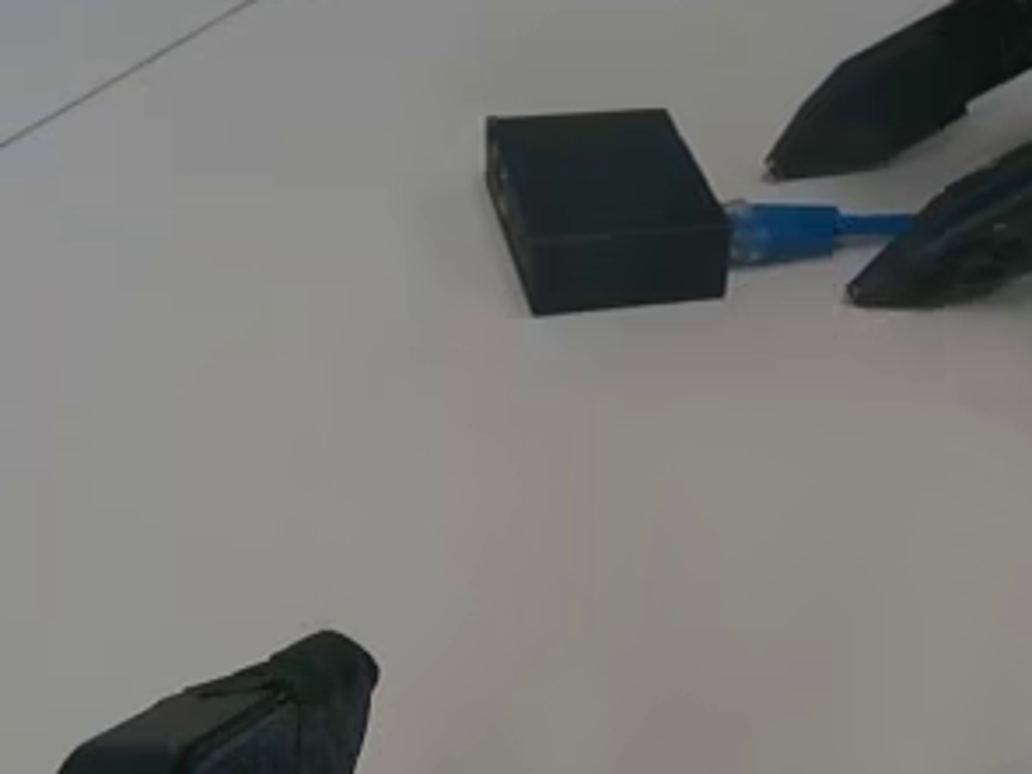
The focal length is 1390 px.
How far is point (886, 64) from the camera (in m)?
0.334
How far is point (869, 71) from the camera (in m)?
0.333
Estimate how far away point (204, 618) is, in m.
0.226
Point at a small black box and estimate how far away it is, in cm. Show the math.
Pixel: (606, 211)
Opposite edges: (500, 216), (720, 206)
Apparent span = sqrt((720 - 500)**2 + (216 - 206)**2) = 220 px
Physical span ~ 4.7 cm
Depth = focal length * physical span / apparent span = 1390 * 4.7 / 220 = 29.7 cm
